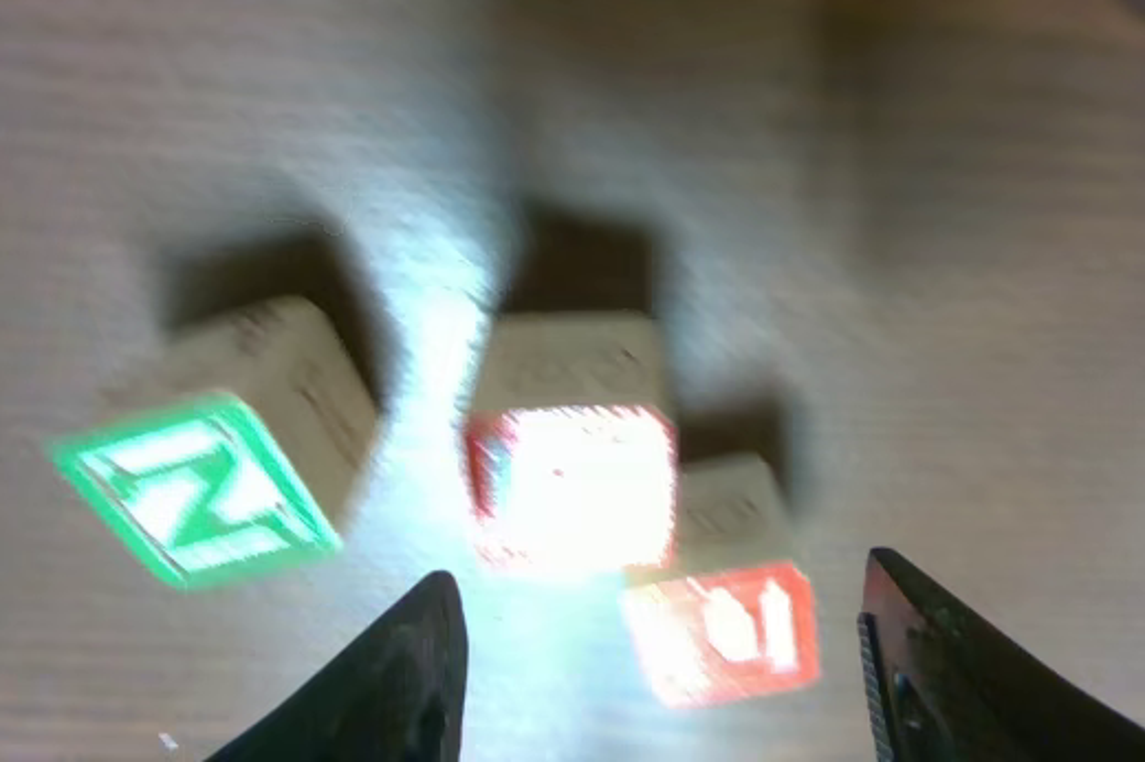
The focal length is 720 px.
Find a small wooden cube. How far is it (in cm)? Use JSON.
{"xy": [219, 461], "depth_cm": 9.8}
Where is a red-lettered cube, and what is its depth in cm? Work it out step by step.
Pixel: (718, 611)
Edge pixels: (688, 470), (739, 698)
Span in the image = √((739 − 688)² + (698 − 470)²) = 234 px
Actual span ≈ 4.2 cm
Depth = focal length × actual span / span in the image = 720 × 4.2 / 234 = 12.9 cm
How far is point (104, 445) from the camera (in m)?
0.095
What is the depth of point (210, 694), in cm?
16.7
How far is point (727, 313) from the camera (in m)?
0.126
